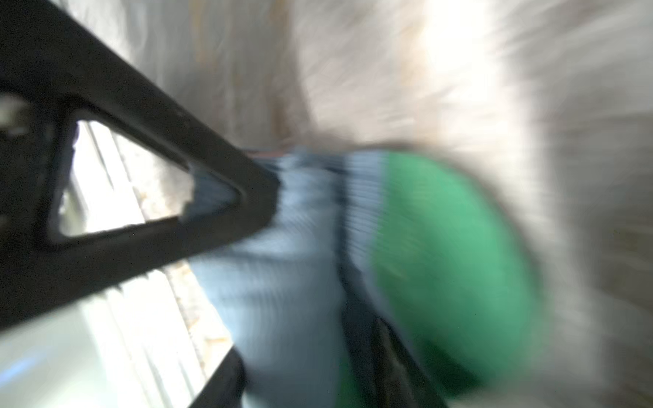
Operator: In terms of distance from the camera, does the surface at x=489, y=198 exceed the surface at x=122, y=338?
Robot: No.
Operator: What's the camera depth reading for the surface at x=410, y=99, in cm? No need to be exact.
Robot: 9 cm.
Operator: Which is further off, the surface at x=165, y=58 or the surface at x=504, y=76?
Robot: The surface at x=165, y=58.
Operator: What's the depth to the surface at x=524, y=107, in cm? No need to be exact.
Robot: 8 cm.
Operator: What's the length of the vector from the surface at x=147, y=217 to the surface at x=410, y=99, in cm? No need to be exact.
Robot: 15 cm.
Operator: What's the distance to the surface at x=147, y=217 from the camera position, in cm? No need to be exact.
Robot: 14 cm.
